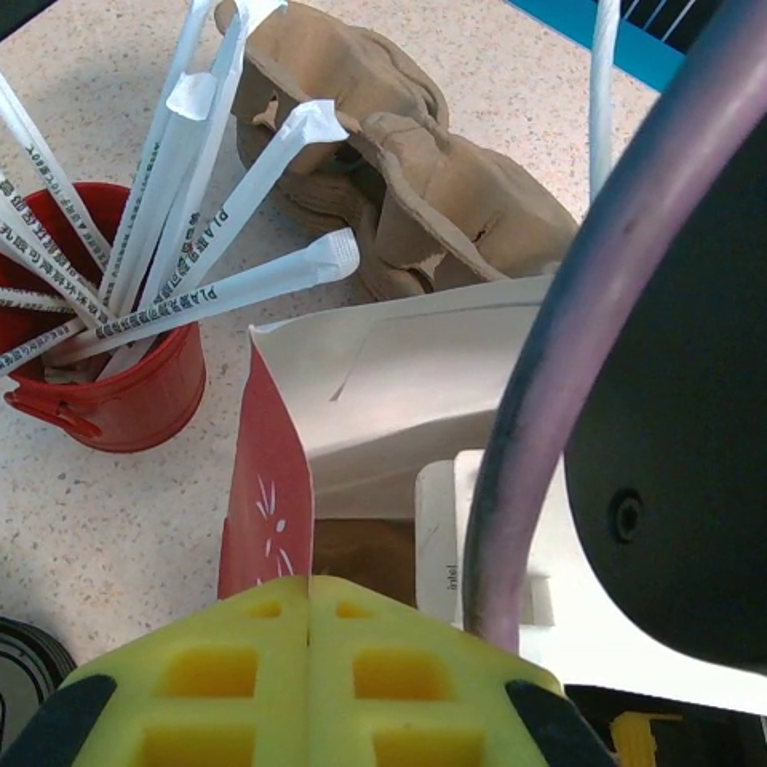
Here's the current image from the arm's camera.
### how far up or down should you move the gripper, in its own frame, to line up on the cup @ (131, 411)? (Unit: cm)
down: 6.7

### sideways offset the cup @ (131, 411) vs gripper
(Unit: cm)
left: 8.1

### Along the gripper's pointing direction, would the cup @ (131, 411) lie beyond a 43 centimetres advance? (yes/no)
no

